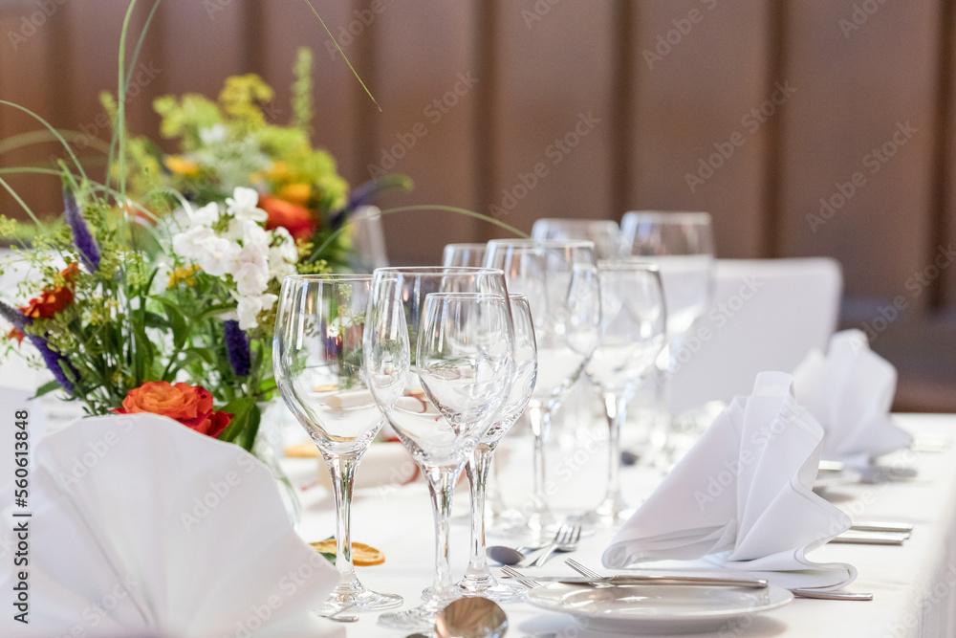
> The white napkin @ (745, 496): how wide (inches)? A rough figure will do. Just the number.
6
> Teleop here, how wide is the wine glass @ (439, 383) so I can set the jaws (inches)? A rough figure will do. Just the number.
3
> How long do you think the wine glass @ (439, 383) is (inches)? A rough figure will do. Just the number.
8
